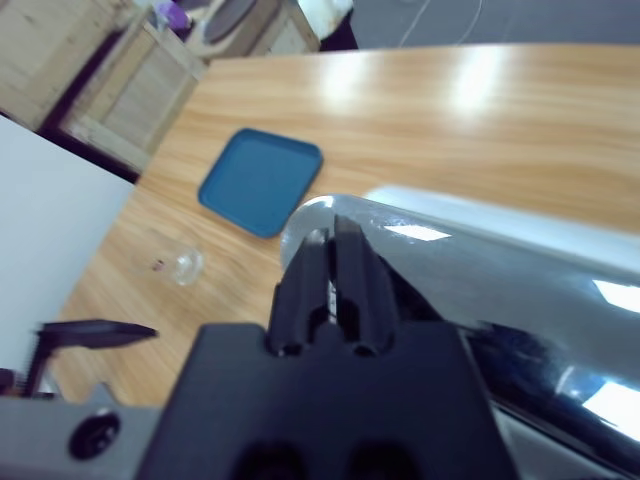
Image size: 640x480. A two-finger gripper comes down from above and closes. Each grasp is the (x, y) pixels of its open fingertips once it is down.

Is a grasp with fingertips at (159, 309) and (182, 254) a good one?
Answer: No

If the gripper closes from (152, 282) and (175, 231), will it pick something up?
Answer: Yes

